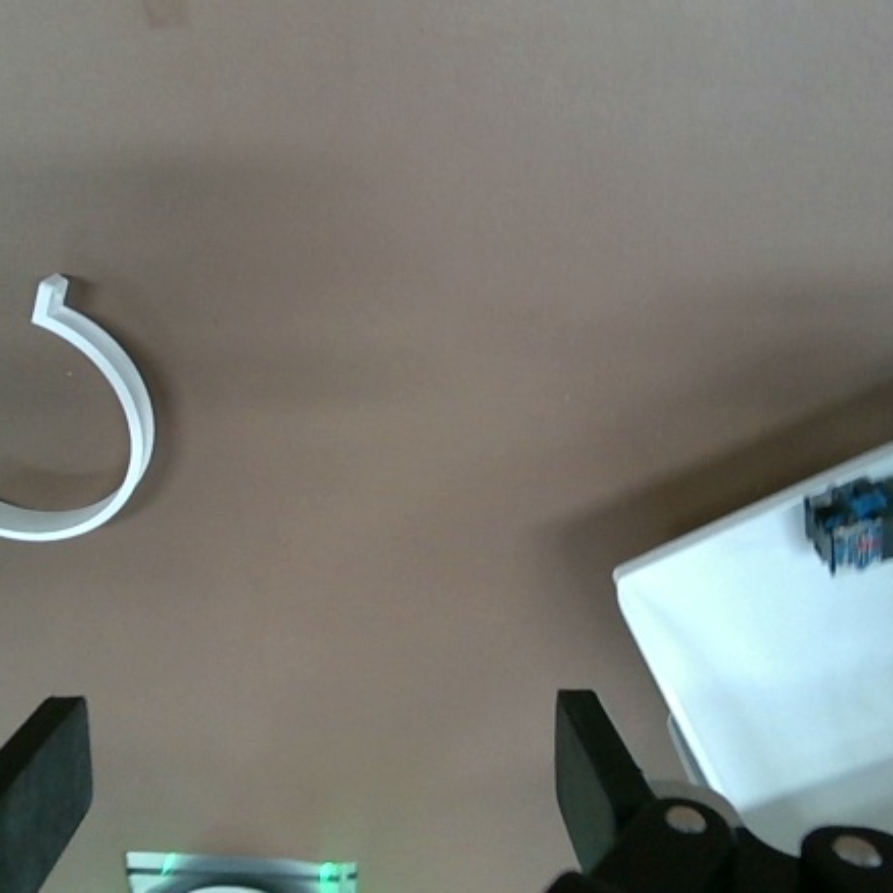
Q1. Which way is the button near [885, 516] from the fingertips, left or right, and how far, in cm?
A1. right: 28.4

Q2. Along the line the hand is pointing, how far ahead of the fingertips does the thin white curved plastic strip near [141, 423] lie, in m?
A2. 0.318

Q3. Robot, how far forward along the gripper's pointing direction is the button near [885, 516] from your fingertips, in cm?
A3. 25.8

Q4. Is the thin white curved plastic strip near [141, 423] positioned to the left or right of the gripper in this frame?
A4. left

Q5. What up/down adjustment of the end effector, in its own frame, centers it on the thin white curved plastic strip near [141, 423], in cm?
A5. up: 2.8

